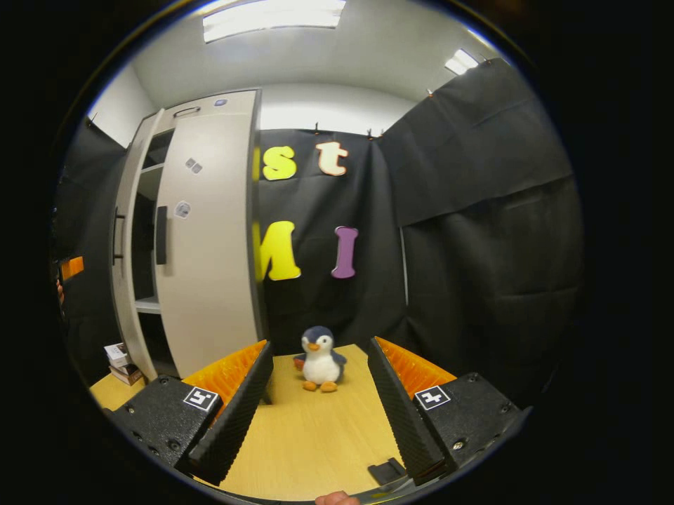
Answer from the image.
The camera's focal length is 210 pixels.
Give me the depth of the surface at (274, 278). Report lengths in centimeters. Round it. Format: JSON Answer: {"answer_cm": 96}
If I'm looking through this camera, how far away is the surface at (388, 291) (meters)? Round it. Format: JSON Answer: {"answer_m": 1.19}
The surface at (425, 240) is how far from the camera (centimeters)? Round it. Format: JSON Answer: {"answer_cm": 110}
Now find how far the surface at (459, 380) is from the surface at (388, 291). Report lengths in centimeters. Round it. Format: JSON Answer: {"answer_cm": 116}
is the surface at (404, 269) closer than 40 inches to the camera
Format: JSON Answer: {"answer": false}
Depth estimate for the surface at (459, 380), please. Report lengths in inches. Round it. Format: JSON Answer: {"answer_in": 3}
